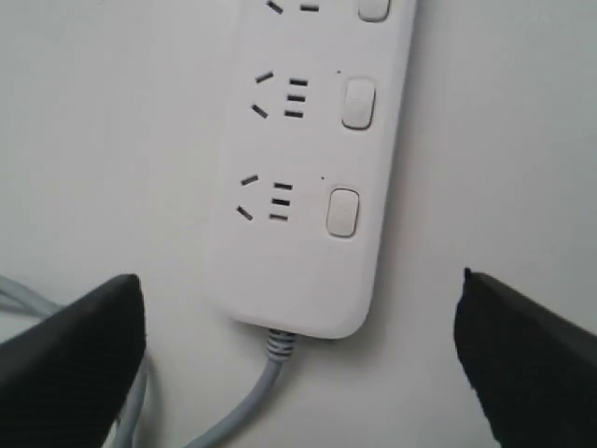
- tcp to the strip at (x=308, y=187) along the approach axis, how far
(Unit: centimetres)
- Around 7 cm
